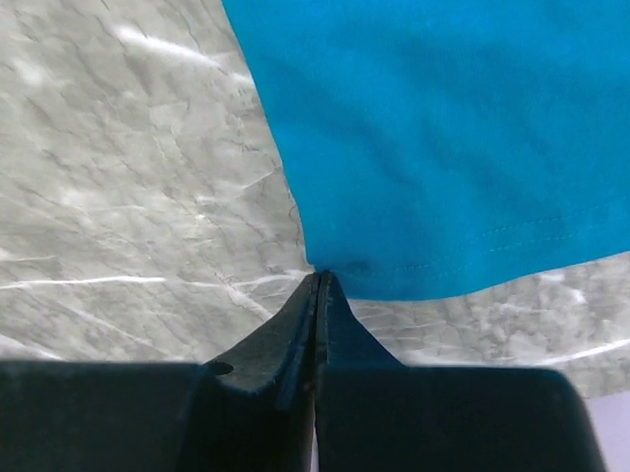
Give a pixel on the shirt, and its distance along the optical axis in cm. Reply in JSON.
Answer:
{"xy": [454, 106], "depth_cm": 11.6}

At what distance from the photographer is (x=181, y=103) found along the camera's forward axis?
4.75 inches

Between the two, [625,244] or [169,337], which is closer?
[625,244]

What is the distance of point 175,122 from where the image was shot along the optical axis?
4.87 inches

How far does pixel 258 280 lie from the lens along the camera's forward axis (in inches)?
6.11

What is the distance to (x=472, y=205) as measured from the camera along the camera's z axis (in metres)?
0.13

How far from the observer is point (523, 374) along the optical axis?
0.03 m

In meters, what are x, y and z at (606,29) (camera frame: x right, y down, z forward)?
(0.071, -0.051, 0.105)

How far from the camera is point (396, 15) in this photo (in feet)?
0.34

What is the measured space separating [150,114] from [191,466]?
10.7cm

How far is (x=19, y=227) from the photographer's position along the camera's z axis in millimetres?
145

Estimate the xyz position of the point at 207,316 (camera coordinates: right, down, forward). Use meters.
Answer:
(-0.038, 0.029, 0.165)

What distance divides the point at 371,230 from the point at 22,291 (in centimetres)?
12.2

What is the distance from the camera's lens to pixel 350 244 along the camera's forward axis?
0.472ft

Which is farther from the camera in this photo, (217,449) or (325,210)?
(325,210)

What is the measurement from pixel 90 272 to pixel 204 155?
2.41 inches

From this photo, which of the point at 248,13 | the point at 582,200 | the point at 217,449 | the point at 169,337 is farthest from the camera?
the point at 169,337

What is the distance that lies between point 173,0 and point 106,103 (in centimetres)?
3.3
